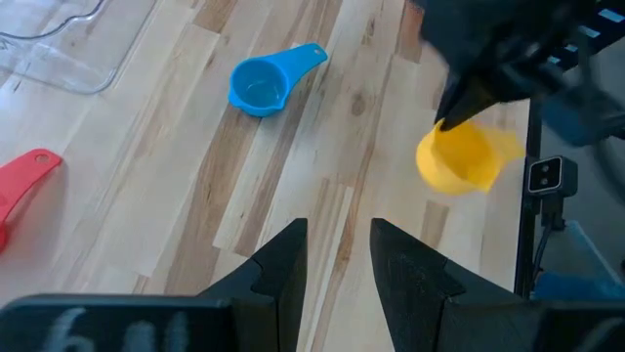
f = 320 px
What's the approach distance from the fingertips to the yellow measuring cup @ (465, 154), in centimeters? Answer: 20.1
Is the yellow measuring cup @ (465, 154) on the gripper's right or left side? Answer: right
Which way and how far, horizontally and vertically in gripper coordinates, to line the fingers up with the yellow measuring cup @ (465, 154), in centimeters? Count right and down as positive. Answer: 13.6, 2.8
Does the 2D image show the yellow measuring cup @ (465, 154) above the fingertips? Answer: yes
